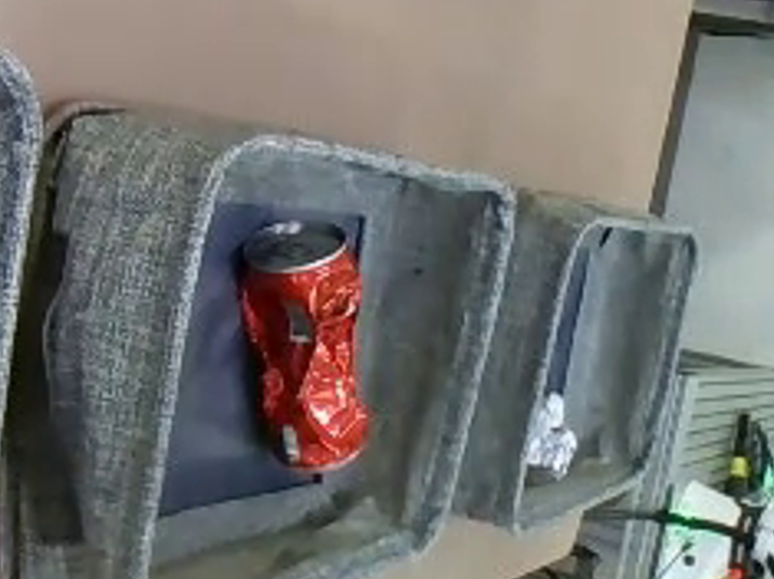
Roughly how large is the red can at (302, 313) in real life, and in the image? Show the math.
Physical size ≈ 12.8 cm
Opposite edges: (296, 221), (313, 467)
Size in the image = sqrt((313 - 296)^2 + (467 - 221)^2) = 247 px
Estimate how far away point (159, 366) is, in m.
0.413
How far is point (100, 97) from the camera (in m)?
0.460
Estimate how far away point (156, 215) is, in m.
0.410
